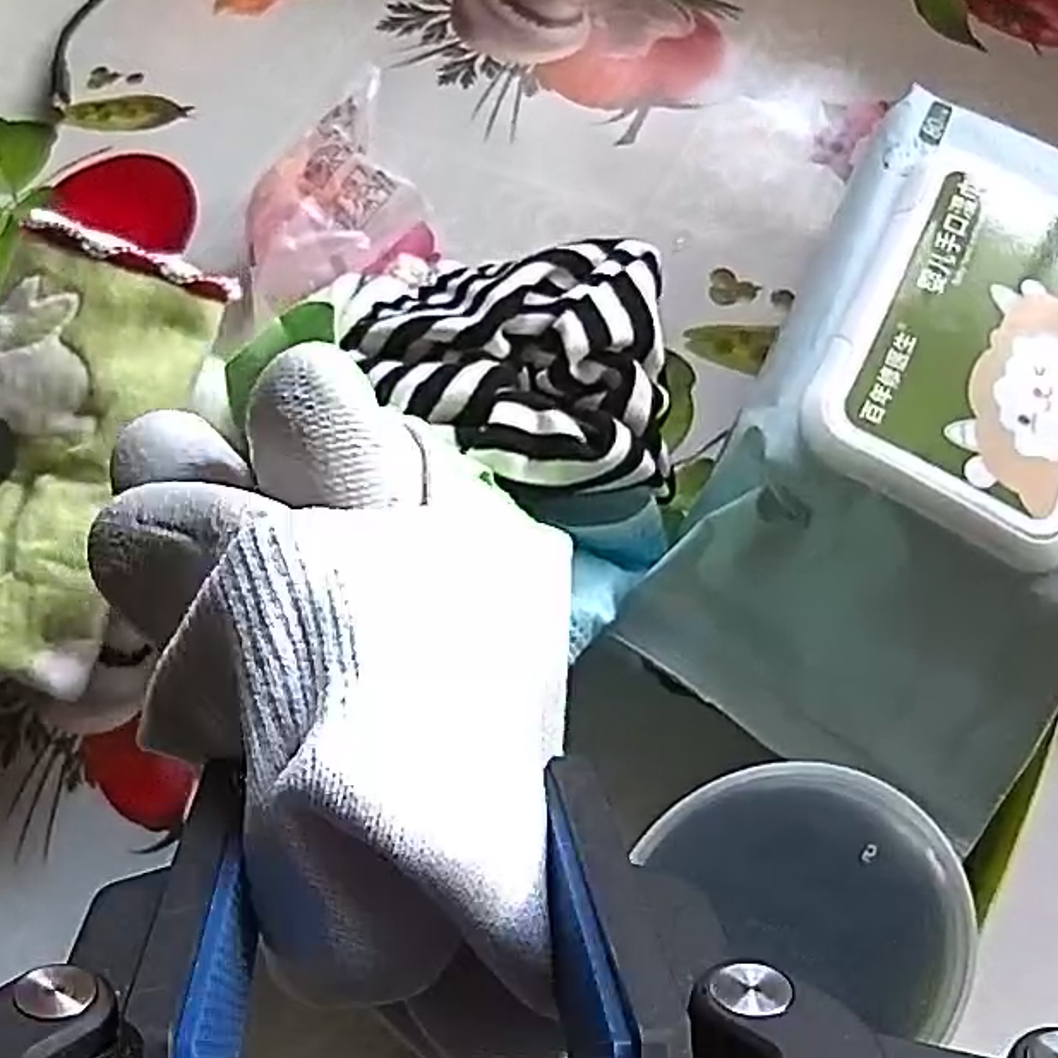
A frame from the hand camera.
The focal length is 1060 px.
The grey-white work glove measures 0.05 meters across.
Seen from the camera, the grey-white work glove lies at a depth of 0.10 meters.
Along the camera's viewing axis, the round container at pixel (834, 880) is 0.17 meters out.
